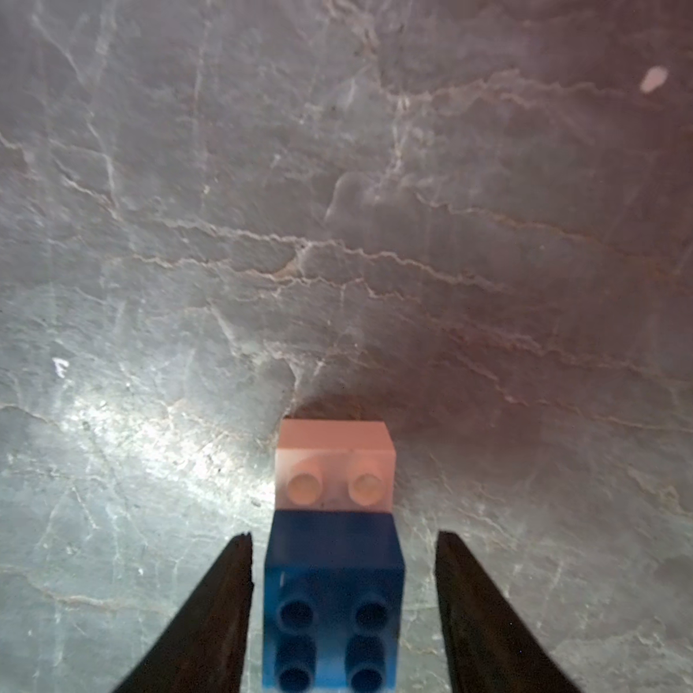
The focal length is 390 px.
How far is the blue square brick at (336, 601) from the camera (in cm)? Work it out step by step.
True span ≈ 3.1 cm
Edge pixels: (264, 600), (401, 603)
Span in the image = √((401 - 264)² + (603 - 600)²) = 137 px
Distance from the camera = focal length × true span / span in the image = 390 × 3.1 / 137 = 8.8 cm
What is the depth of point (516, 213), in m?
0.112
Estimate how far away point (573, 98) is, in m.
0.107
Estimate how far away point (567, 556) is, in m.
0.135
